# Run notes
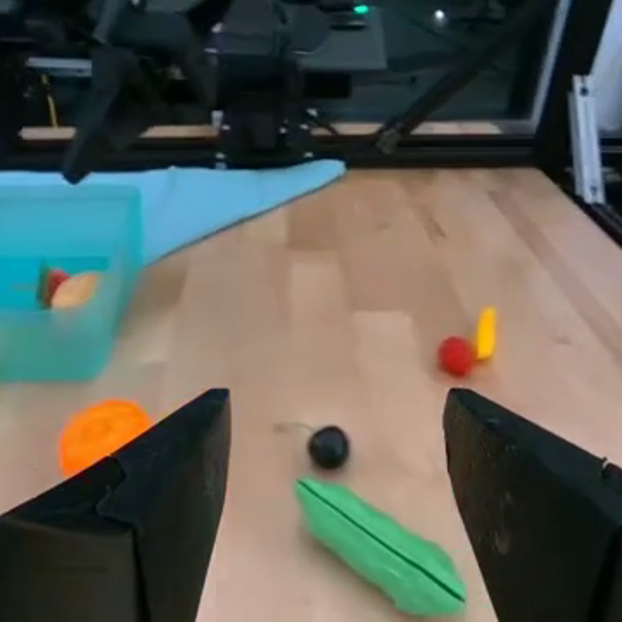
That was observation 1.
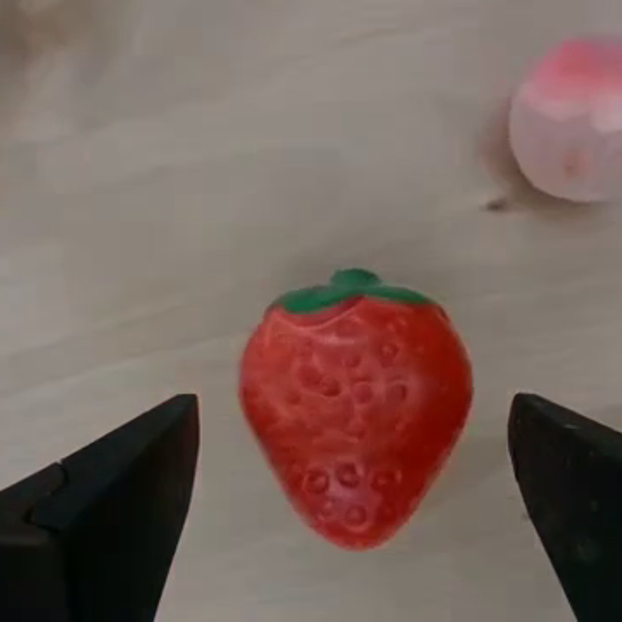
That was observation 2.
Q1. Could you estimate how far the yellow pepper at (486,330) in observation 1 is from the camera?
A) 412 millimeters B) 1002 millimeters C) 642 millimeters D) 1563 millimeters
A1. A)

